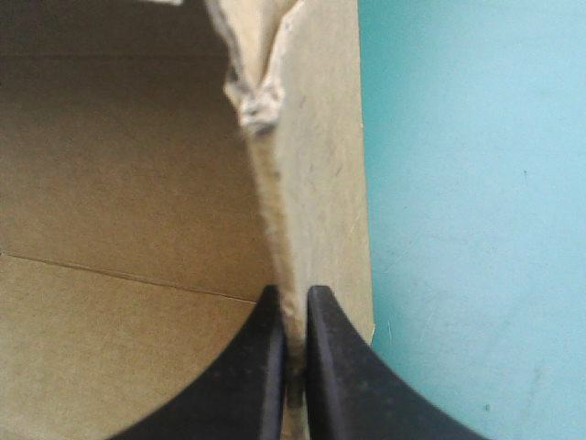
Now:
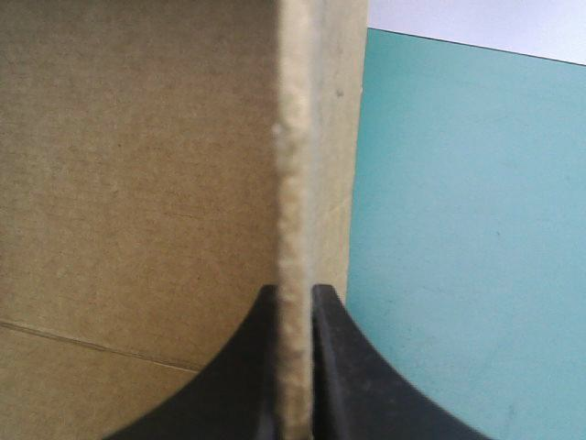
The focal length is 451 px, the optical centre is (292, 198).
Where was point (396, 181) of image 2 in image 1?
[405, 119]
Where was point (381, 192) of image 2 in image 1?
[387, 132]
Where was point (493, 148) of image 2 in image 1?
[520, 75]
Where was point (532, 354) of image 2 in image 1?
[564, 309]
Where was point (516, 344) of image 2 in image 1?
[545, 298]
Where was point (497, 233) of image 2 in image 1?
[523, 171]
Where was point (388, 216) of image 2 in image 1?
[395, 159]
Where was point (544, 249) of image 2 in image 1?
[581, 188]
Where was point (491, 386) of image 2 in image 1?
[513, 346]
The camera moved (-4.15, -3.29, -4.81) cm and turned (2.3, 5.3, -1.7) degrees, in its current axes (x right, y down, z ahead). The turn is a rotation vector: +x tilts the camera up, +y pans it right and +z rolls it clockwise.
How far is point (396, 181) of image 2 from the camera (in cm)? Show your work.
In image 1: (405, 119)
Lens distortion: small
Without the rotation = (405, 119) rotated by (-2.3, -5.3, 1.7) degrees = (363, 142)
Shift in y = 142 − 181 = -39 px
Pixels from centre = 142 − 198 = -56 px
Depth = (focal length × move down − pixels from centre × move ahead) / shift = (451 × (-3.29) − (-56) × (-4.81)) / (-39) = (-1483.79 − 269.36) / (-39) = -1753.15 / (-39) = 45.0 cm
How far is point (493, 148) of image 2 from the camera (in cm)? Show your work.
In image 1: (520, 75)
Lens distortion: small
Without the rotation = (520, 75) rotated by (-2.3, -5.3, 1.7) degrees = (471, 105)
Shift in y = 105 − 148 = -43 px
Pixels from centre = 105 − 198 = -93 px
Depth = (focal length × move down − pixels from centre × move ahead) / shift = (451 × (-3.29) − (-93) × (-4.81)) / (-43) = (-1483.79 − 447.33) / (-43) = -1931.12 / (-43) = 44.9 cm
